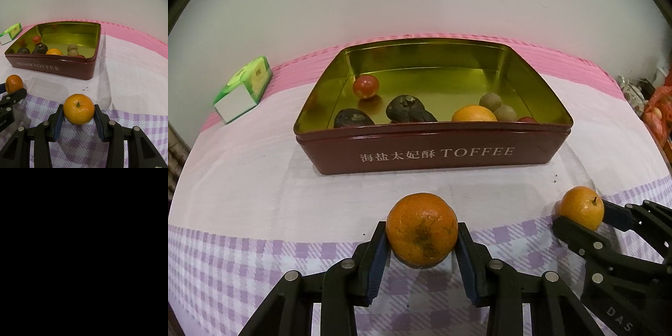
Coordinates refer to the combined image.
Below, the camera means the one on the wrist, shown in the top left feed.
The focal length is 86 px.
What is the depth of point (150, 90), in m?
0.143
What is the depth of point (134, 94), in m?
0.141
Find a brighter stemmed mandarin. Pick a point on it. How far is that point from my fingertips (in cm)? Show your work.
Where the fingertips would meet: at (79, 108), depth ≈ 12.9 cm
Brighter stemmed mandarin: at (78, 110), depth ≈ 9.7 cm
Ahead = object depth - fingertip depth = 9.7 - 12.9 = -3.2 cm
Right of the fingertips ≈ -0.1 cm
Down from the fingertips ≈ -0.6 cm
Distance = √(ahead² + right² + down²) = √((-3.2)² + (-0.1)² + (-0.6)²) = 3.3 cm
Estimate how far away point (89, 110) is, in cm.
9.9
